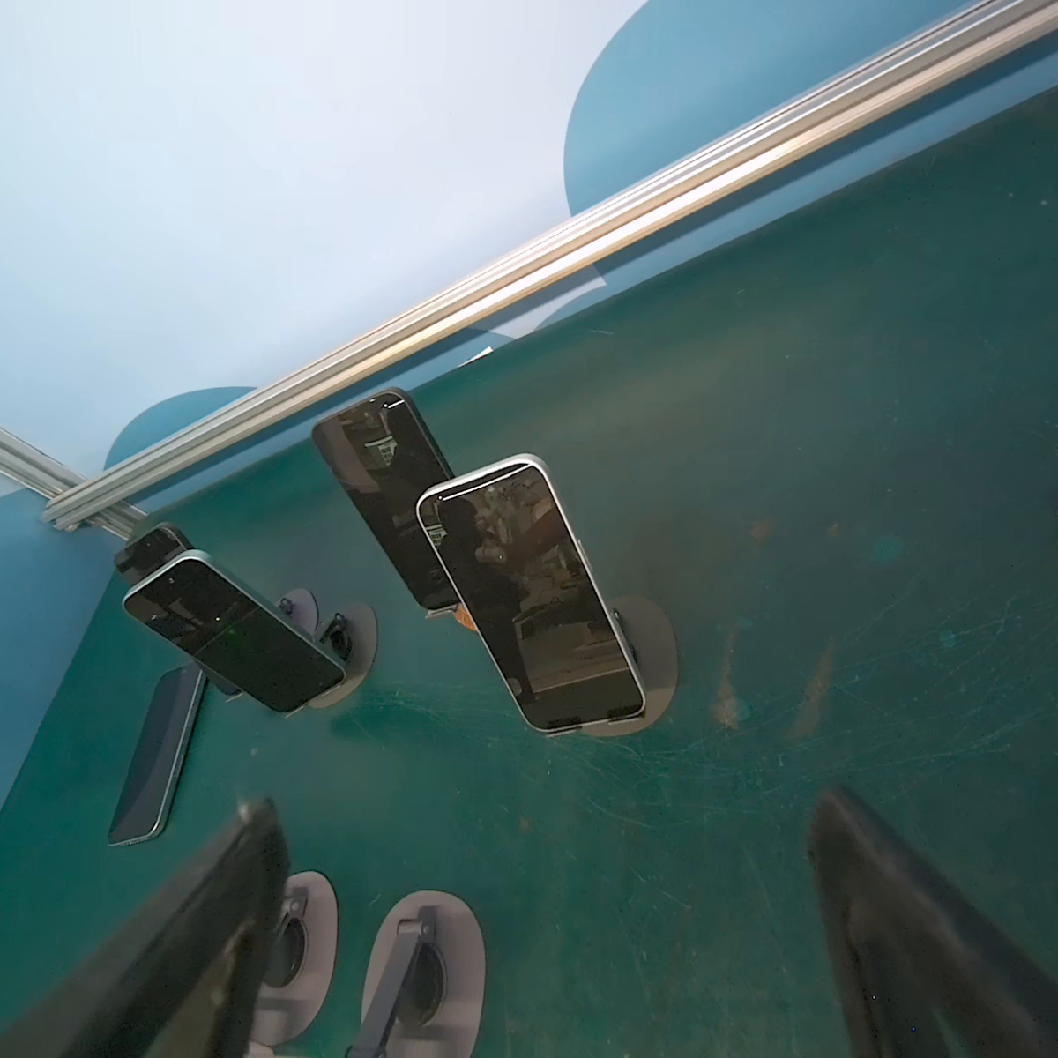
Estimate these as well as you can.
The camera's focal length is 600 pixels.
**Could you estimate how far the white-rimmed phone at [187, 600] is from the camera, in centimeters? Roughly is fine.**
~39 centimeters

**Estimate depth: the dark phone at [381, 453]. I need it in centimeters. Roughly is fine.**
~36 centimeters

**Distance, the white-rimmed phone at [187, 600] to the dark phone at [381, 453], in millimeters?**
~166 millimeters

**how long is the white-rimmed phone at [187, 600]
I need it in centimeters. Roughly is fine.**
~14 centimeters

